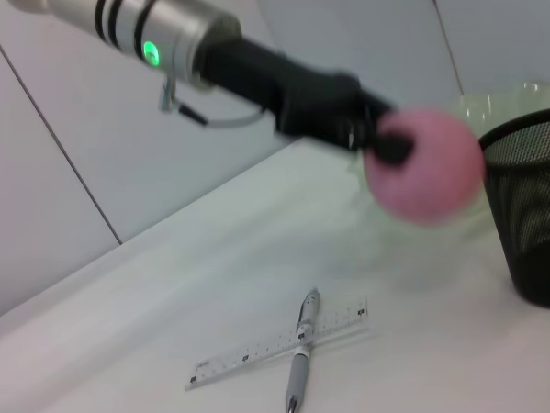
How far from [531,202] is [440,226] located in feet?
0.612

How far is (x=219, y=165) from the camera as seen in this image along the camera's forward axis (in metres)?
0.943

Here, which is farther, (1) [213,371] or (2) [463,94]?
(2) [463,94]

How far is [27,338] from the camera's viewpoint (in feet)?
2.248

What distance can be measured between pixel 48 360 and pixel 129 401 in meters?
0.187

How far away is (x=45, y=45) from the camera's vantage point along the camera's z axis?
78.5cm

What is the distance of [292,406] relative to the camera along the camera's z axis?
1.187 ft

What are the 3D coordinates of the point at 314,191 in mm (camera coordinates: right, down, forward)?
(52, -20, 729)

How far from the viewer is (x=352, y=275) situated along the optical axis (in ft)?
1.603

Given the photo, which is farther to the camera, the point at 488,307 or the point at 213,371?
the point at 213,371

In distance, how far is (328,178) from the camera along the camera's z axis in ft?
2.466

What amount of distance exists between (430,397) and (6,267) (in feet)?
2.216

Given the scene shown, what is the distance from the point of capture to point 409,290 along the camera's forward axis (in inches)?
17.07

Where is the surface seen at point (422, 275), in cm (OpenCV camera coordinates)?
(11.8, 5.5, 44.5)

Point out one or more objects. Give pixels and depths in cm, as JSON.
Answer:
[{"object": "crossed ruler", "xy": [279, 345], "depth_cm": 43.7}, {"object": "peach", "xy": [426, 176], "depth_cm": 33.2}, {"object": "pen holder", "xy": [535, 206], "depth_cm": 32.0}]

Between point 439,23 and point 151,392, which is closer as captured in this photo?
point 151,392

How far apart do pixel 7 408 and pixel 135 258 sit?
284 mm

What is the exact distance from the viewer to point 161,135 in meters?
0.885
